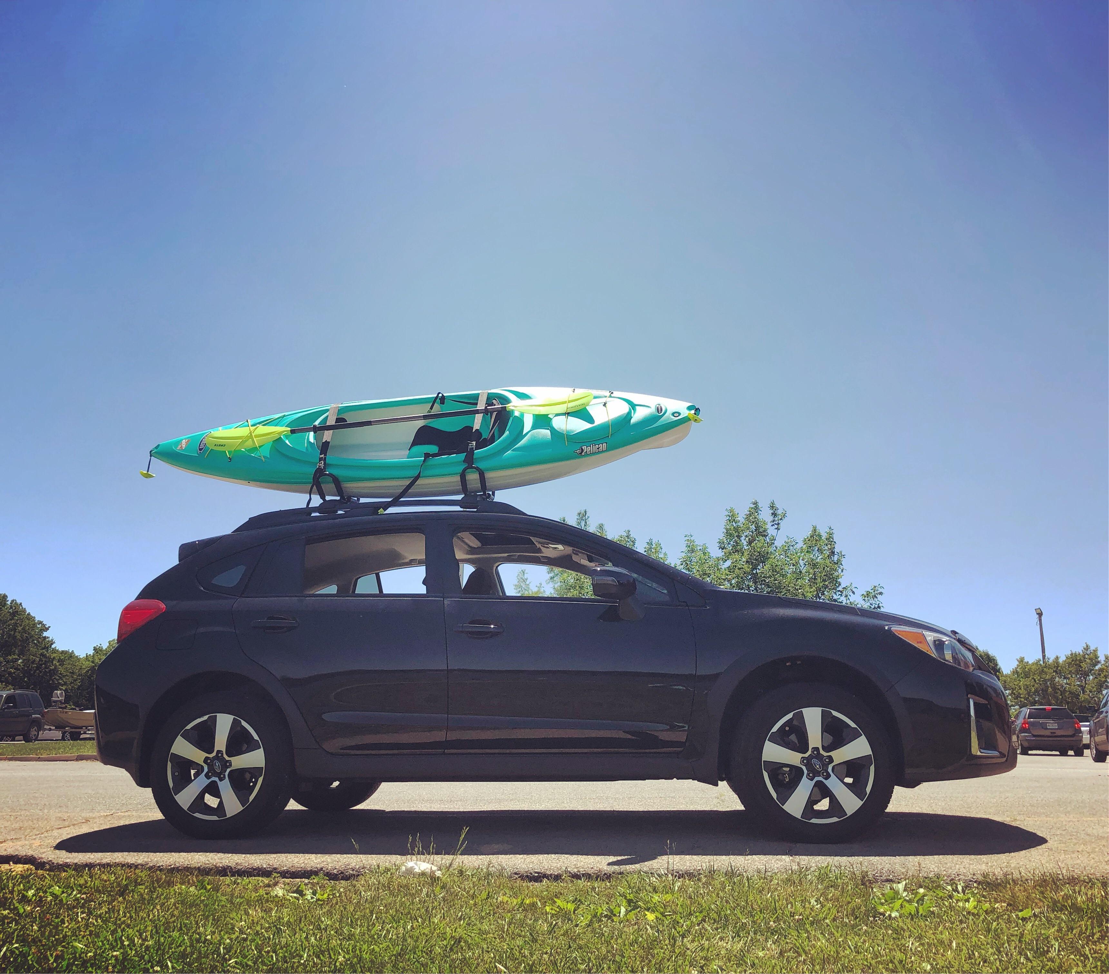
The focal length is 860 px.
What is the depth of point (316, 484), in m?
6.51
